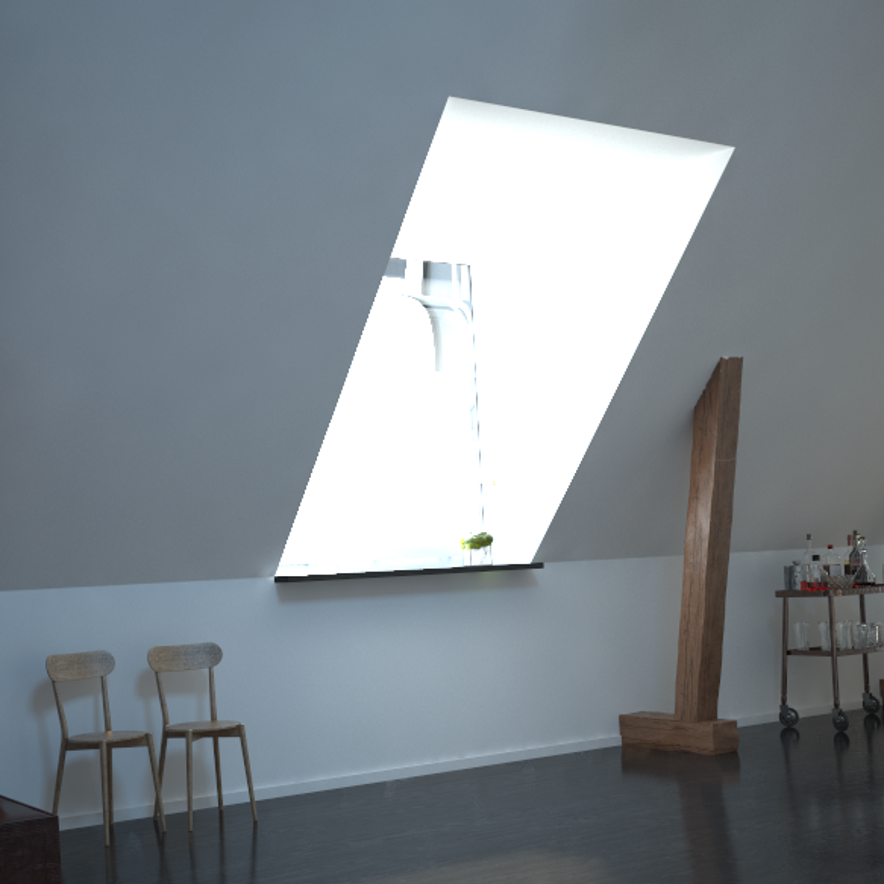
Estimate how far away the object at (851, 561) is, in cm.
738.5
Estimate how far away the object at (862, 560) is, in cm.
718.1
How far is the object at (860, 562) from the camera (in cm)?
729.8
